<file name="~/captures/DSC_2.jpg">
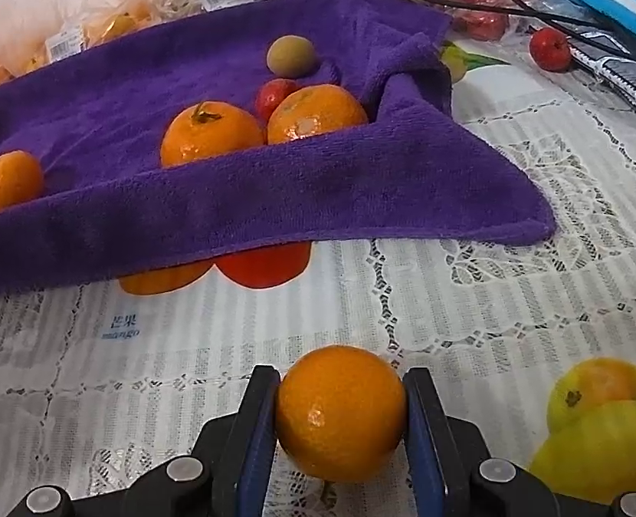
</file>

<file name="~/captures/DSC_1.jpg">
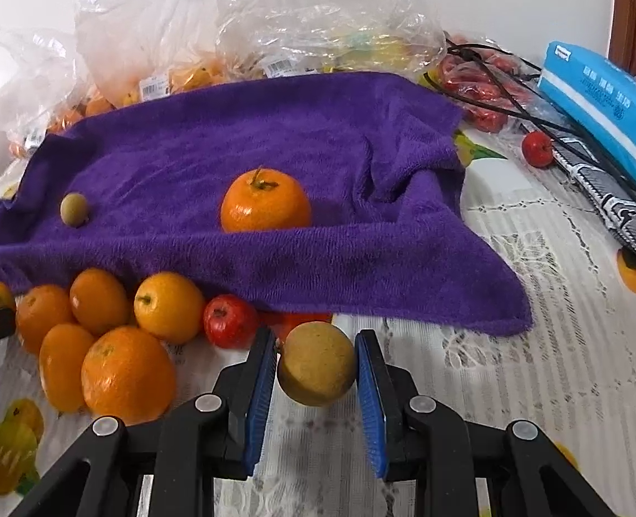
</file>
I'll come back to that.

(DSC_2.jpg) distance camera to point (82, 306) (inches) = 7.0
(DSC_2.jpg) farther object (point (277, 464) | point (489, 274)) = point (489, 274)
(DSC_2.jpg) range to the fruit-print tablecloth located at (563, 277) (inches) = 5.8
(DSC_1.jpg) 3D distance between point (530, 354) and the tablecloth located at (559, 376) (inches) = 0.7
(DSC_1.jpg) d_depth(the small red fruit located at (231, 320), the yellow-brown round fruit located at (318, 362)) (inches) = 1.2
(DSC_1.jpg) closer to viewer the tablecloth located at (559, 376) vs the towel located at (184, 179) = tablecloth
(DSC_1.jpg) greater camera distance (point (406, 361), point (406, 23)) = point (406, 23)
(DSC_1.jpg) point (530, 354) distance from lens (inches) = 4.9
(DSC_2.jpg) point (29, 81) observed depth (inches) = 12.4
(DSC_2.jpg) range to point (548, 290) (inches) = 5.7
